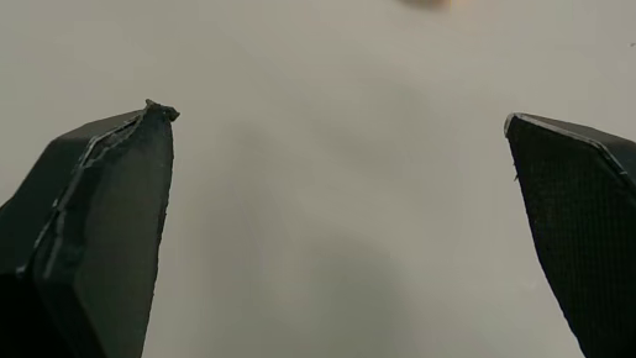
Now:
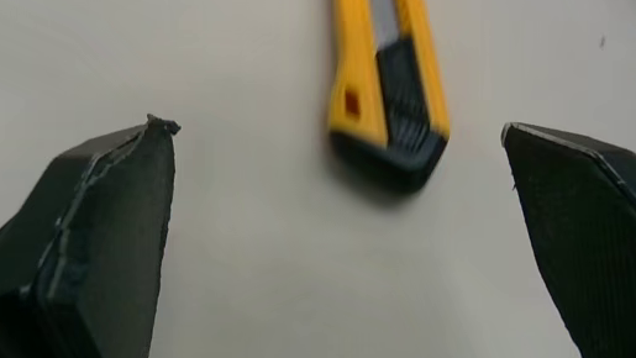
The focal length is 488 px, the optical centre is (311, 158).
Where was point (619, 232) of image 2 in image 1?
on the gripper
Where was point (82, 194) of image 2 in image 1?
on the gripper
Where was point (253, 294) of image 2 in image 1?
[634, 67]
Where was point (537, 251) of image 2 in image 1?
on the gripper
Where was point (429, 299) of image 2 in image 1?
out of view
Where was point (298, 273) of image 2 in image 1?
out of view
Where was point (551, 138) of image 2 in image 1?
on the gripper
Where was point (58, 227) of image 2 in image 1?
on the gripper
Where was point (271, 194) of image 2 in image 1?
out of view
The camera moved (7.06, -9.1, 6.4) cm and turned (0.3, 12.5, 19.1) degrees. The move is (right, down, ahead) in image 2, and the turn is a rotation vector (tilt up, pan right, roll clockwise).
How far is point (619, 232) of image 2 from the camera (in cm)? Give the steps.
Match in image 1: it moves with the camera, so can't triangulate
Estimated depth ≈ 6.5 cm
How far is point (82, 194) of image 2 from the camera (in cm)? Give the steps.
Match in image 1: it moves with the camera, so can't triangulate
Estimated depth ≈ 6.2 cm
